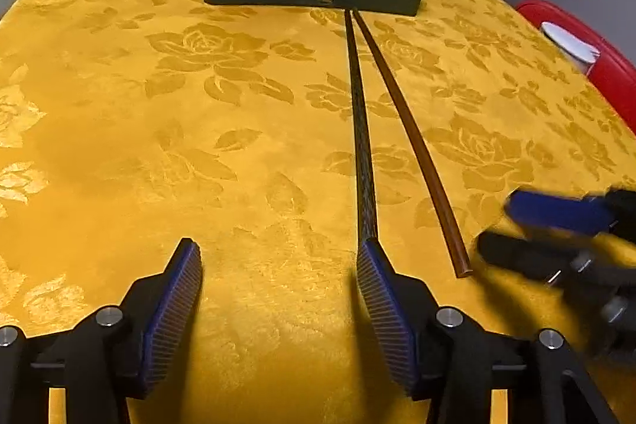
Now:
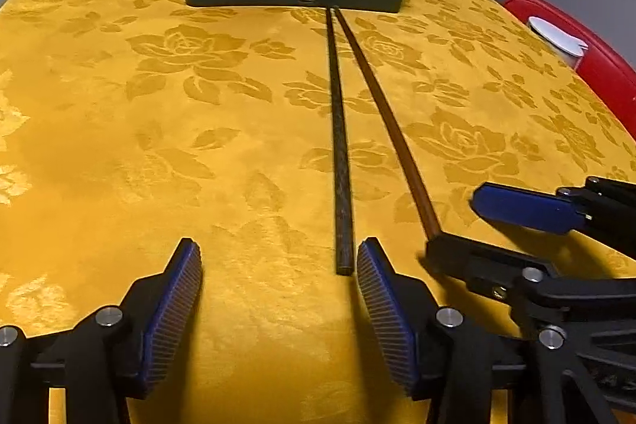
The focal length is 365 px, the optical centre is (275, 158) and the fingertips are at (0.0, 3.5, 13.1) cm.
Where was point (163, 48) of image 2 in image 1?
[182, 46]
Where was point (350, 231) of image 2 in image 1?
[372, 235]
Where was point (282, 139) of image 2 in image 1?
[303, 141]
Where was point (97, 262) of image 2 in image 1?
[114, 262]
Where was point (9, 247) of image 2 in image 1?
[25, 245]
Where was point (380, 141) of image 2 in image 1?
[401, 145]
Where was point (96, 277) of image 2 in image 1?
[113, 278]
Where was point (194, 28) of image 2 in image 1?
[213, 26]
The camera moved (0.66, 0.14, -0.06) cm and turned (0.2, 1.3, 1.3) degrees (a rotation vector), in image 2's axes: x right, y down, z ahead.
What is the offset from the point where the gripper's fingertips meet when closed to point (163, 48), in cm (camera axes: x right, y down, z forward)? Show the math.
In image 1: (182, 46)
Lens distortion: small
Without the rotation = (182, 46) rotated by (-0.2, -1.3, -1.3) degrees = (171, 49)
Shift in x = 171 - 163 = 8 px, too small to triangulate
Depth: about 23.3 cm
Right of the camera: about -7.6 cm
Down from the camera: about -7.5 cm
Offset = (right, down, depth) - fingertips = (-7.6, -7.5, 23.3) - (0.0, 3.5, 13.1) = (-7.6, -11.0, 10.2) cm
Between the fingers? no
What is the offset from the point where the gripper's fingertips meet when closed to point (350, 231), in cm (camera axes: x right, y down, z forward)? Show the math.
In image 1: (372, 235)
Lens distortion: too large to triangulate
Depth: about 15.2 cm
Right of the camera = (x - centre x) * depth / focal length = (350 - 275) * 15.2 / 365 = 3.1 cm
Down from the camera = (y - centre y) * depth / focal length = (231 - 158) * 15.2 / 365 = 3.0 cm
Offset = (right, down, depth) - fingertips = (3.1, 3.0, 15.2) - (0.0, 3.5, 13.1) = (3.1, -0.5, 2.1) cm
Between the fingers? no
